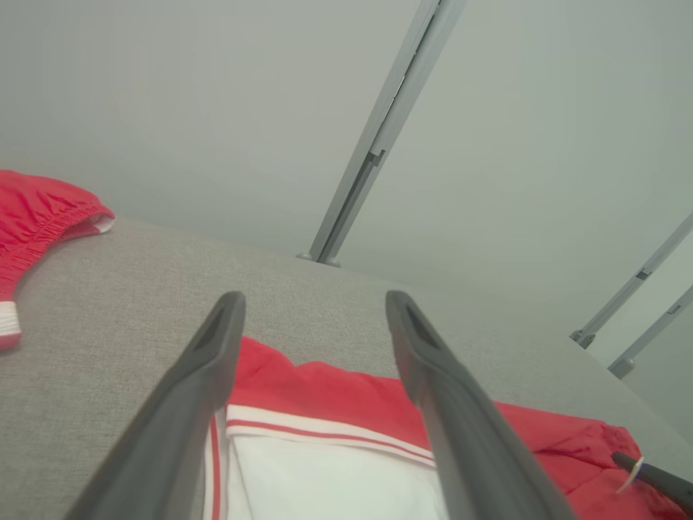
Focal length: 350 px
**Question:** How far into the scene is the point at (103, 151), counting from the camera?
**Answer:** 56.9 centimeters

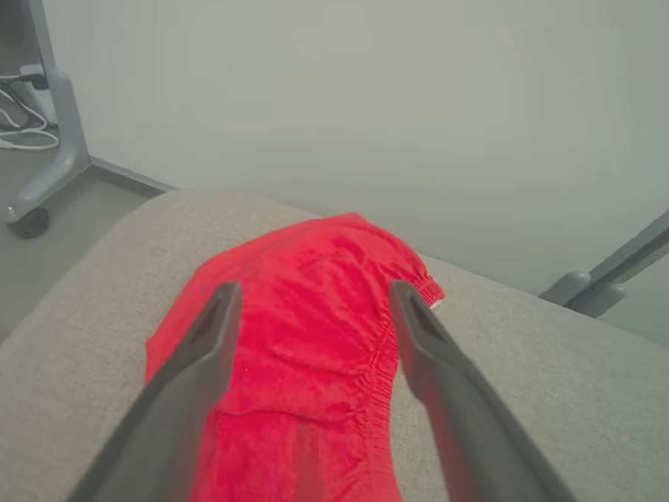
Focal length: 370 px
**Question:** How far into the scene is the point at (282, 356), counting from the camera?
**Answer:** 20.4 centimeters

